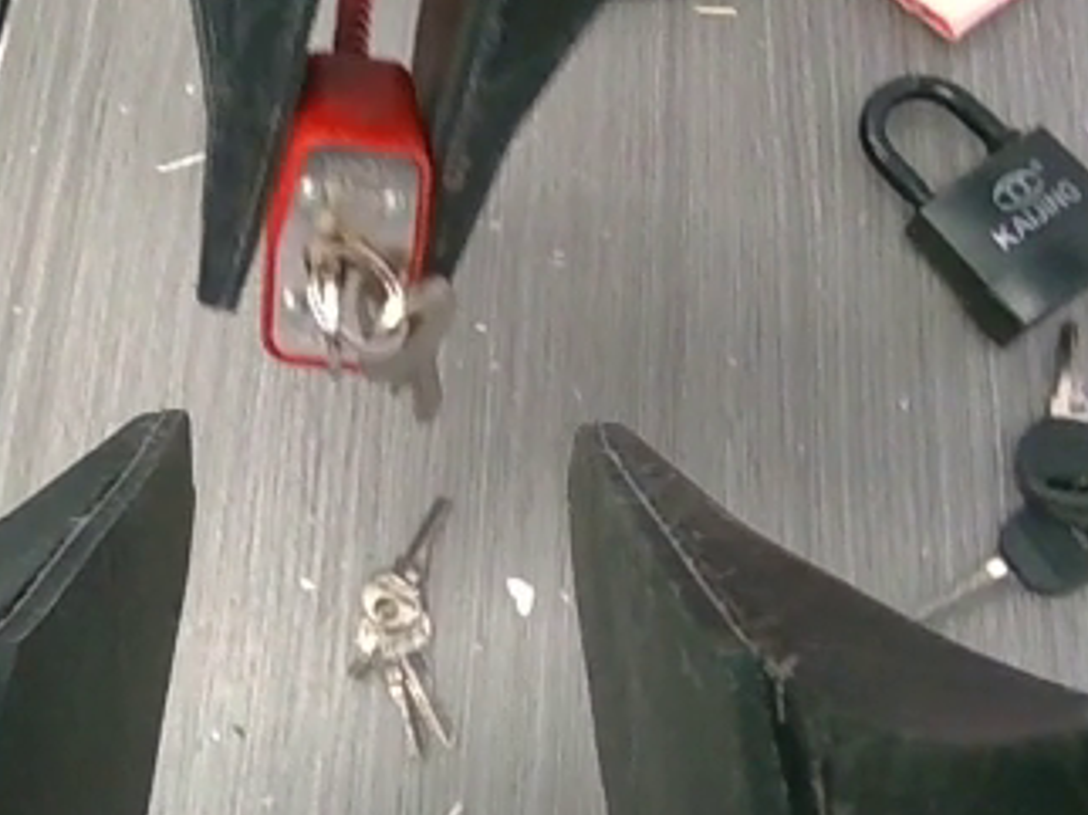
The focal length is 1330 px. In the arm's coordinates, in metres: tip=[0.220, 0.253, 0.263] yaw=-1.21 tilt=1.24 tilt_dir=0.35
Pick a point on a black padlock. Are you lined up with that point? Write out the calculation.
Black padlock: pixel (1028, 231)
Spot straight below the gripper: (379, 663)
Gap right in the image ≈ 0.194 m
Gap up in the image ≈ 0.120 m
Image right, in the arm's axes = (cos(yaw), sin(yaw)) = (cos(-1.21), sin(-1.21)) = (0.353, -0.936)
Image up, in the arm's axes = (-sin(yaw), cos(yaw)) = (0.936, 0.353)
Move = gap right × image right + gap up × image up = 0.194 × (0.353, -0.936) + 0.120 × (0.936, 0.353) = (0.181, -0.139) m
Target = tip + move = (0.220, 0.253) + (0.181, -0.139) = (0.401, 0.114) m
Distance to move = √(0.181² + (-0.139)²) = 0.228 m
Lined up (within 0.02 m)? 0.228 ≥ 0.02, so no
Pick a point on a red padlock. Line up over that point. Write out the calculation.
Red padlock: pixel (359, 147)
Spot straight below the gripper: (379, 663)
Gap right in the image ≈ -0.002 m
Gap up in the image ≈ 0.042 m
Image right, in the arm's axes = (cos(yaw), sin(yaw)) = (cos(-1.21), sin(-1.21)) = (0.353, -0.936)
Image up, in the arm's axes = (-sin(yaw), cos(yaw)) = (0.936, 0.353)
Move = gap right × image right + gap up × image up = -0.002 × (0.353, -0.936) + 0.042 × (0.936, 0.353) = (0.039, 0.017) m
Target = tip + move = (0.220, 0.253) + (0.039, 0.017) = (0.259, 0.270) m
Distance to move = √(0.039² + 0.017²) = 0.043 m
Lined up before moving (within 0.02 m)? 0.043 ≥ 0.02, so no
